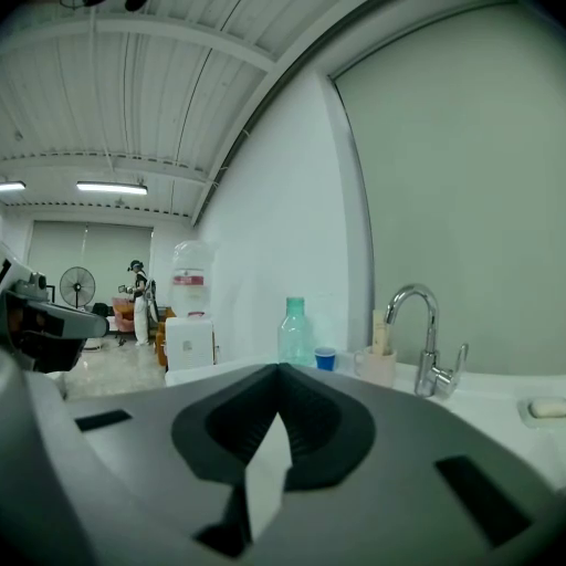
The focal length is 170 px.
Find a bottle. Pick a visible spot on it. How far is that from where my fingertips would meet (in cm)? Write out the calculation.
Where the fingertips would meet: at (265, 357), depth ≈ 10.7 cm
Bottle: at (295, 348), depth ≈ 53.3 cm
Forward = object depth − fingertip depth = 53.3 − 10.7 = 42.6 cm
Right of the fingertips ≈ 7.5 cm
Down from the fingertips ≈ 18.0 cm
Total distance = √(forward² + right² + down²) = √(42.6² + 7.5² + 18.0²) = 46.9 cm
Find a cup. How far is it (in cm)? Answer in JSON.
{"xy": [374, 368], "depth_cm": 35.0}
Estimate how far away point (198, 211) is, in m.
3.208
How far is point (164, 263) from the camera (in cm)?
341.1
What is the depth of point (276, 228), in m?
0.912
